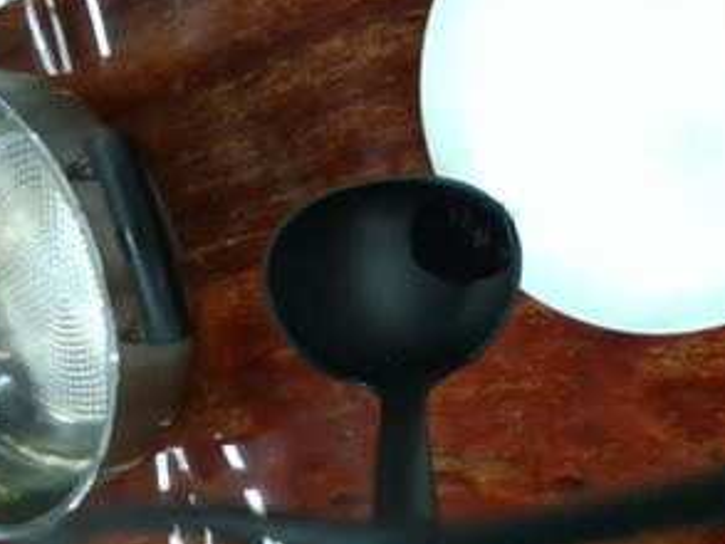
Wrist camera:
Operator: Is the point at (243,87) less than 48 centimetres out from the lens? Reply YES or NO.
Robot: NO
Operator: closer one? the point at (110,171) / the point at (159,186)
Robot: the point at (110,171)
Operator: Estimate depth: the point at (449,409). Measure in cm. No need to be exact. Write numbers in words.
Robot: fifty-nine centimetres
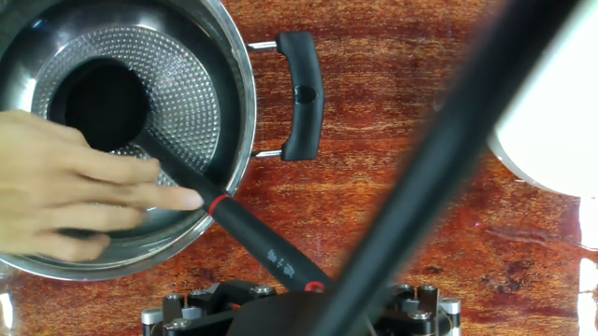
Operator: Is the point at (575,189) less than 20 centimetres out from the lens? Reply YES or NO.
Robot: NO
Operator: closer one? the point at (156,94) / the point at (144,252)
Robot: the point at (144,252)
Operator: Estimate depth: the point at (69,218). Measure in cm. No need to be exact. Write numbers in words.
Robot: twenty-eight centimetres
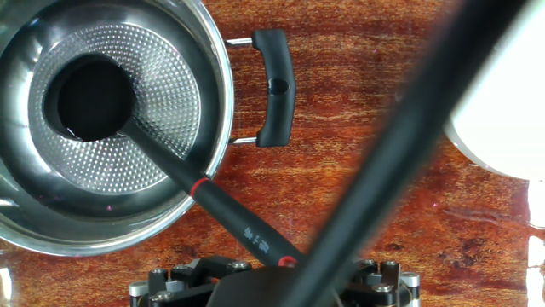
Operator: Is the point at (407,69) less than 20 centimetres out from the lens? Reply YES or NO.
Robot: NO
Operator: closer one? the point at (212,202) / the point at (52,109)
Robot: the point at (212,202)
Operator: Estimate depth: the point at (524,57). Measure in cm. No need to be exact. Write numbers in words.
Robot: forty-four centimetres
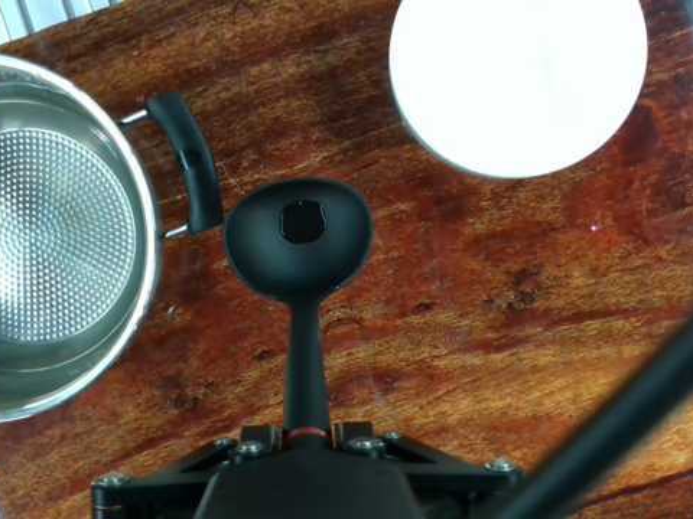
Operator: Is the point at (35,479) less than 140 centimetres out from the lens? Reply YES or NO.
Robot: YES
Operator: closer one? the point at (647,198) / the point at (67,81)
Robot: the point at (67,81)
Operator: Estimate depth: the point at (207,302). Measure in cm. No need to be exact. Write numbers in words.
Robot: fifty-nine centimetres
